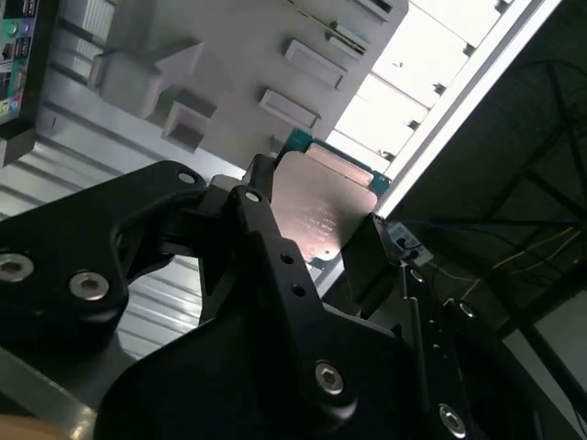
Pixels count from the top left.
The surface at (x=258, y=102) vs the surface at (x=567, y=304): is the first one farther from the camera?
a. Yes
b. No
b.
